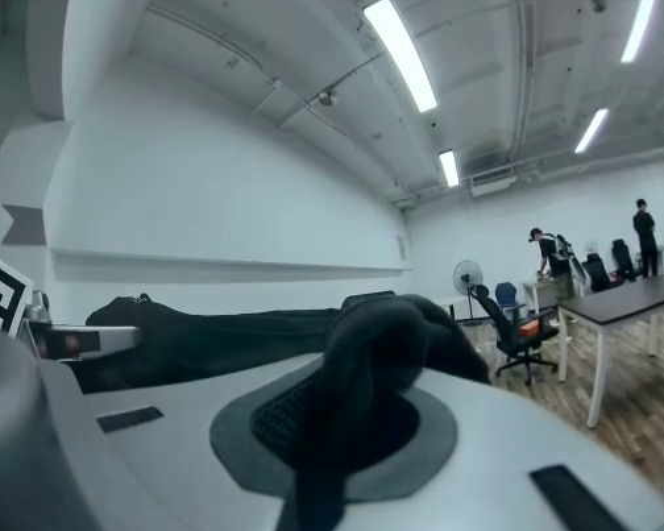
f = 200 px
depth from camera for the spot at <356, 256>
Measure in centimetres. It's 265 cm away.
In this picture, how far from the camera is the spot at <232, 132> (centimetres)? 147 cm or so.
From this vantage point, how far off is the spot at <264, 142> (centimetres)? Approximately 174 cm.
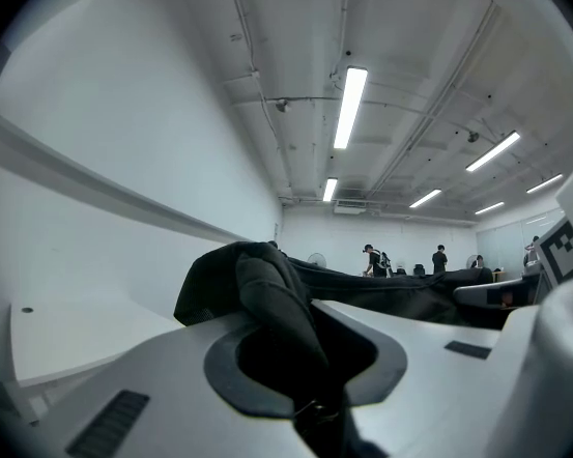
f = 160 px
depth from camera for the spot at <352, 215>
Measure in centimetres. It's 487 cm away.
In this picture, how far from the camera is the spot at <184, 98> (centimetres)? 98 cm or so.
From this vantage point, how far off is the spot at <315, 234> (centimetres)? Approximately 489 cm.
